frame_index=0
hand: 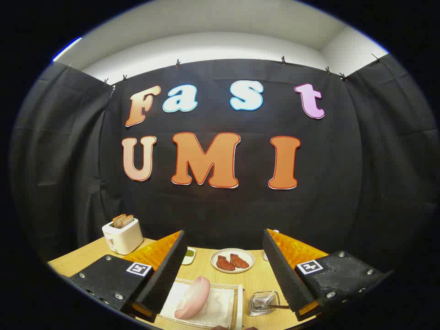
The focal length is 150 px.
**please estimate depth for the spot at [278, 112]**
0.687 m

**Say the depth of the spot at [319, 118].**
0.656 m

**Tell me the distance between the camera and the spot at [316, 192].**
0.645 m

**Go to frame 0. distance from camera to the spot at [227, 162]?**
0.710 m

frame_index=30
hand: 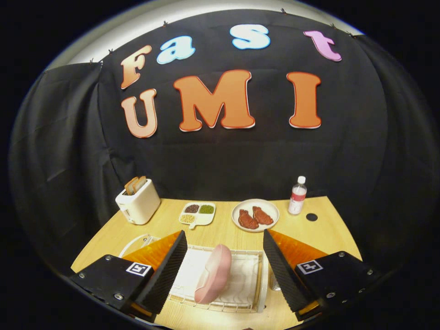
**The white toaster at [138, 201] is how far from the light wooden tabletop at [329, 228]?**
0.767 m

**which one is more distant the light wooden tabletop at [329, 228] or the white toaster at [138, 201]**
The white toaster

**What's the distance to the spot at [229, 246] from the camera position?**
0.426 m

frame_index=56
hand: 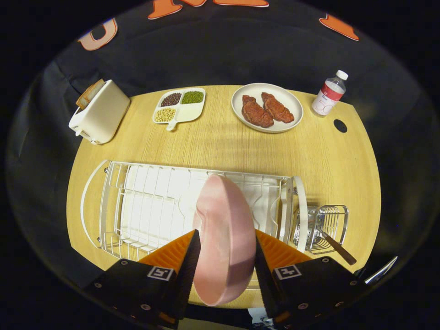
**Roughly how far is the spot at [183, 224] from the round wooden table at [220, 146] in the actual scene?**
0.209 m

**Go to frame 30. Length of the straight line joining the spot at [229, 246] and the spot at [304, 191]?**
0.354 m

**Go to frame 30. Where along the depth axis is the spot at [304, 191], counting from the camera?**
0.493 m

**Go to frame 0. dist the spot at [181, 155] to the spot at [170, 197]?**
0.263 m

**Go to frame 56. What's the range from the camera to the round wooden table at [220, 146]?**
0.339 m

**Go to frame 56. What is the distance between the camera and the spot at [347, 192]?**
0.264 m

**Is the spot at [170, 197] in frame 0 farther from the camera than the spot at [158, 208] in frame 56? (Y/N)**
Y

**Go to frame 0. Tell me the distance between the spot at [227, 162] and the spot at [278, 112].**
0.401 m

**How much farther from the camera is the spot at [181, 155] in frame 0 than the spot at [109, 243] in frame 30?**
0.331 m

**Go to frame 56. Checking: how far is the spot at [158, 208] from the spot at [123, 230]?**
0.131 m

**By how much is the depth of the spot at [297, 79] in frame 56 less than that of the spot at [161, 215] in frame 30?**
0.236 m

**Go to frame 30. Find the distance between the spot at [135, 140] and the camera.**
0.772 m

